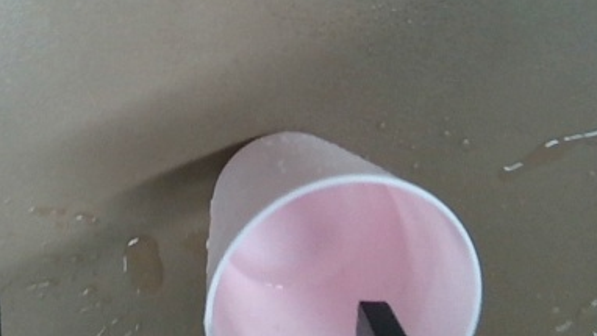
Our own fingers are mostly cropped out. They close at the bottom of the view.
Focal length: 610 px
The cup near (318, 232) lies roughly 89mm from the fingertips.
